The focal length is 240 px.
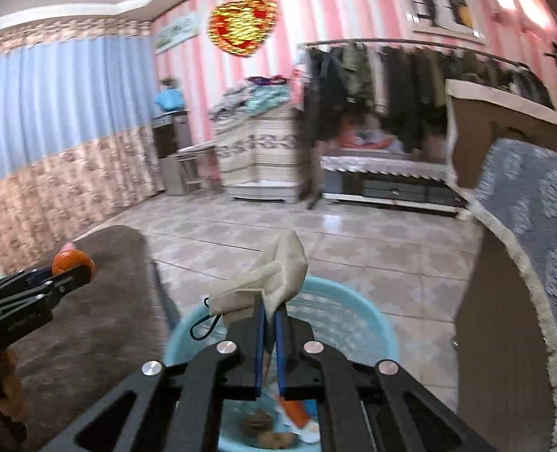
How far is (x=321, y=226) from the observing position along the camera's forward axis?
160.2 cm

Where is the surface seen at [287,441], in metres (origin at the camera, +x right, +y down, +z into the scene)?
(0.019, 0.331, 0.261)

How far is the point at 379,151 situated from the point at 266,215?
108.0cm

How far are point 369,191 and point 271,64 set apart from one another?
1.513 metres

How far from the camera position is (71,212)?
1.855 meters

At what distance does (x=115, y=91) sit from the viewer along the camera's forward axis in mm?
2018

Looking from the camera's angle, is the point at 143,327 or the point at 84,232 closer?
the point at 143,327

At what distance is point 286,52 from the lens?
185.6 centimetres

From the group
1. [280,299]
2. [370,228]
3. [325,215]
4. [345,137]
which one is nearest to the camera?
[280,299]

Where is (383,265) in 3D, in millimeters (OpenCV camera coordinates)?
(533, 195, 1128)

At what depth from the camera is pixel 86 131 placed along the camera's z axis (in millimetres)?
1846

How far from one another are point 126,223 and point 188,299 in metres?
1.591

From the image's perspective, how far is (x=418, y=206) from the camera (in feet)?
5.298

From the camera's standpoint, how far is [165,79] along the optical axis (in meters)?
2.327

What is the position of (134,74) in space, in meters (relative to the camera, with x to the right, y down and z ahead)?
(-1.751, -1.916, 2.166)

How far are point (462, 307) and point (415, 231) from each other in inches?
34.97

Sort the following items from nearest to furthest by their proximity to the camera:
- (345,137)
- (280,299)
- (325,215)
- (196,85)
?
(280,299), (325,215), (345,137), (196,85)

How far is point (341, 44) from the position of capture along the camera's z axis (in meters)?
1.469

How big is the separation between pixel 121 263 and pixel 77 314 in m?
0.147

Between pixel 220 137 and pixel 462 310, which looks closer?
pixel 462 310

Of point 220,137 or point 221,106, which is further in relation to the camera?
point 220,137

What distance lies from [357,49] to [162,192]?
9.126 ft

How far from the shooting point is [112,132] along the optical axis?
2.130m
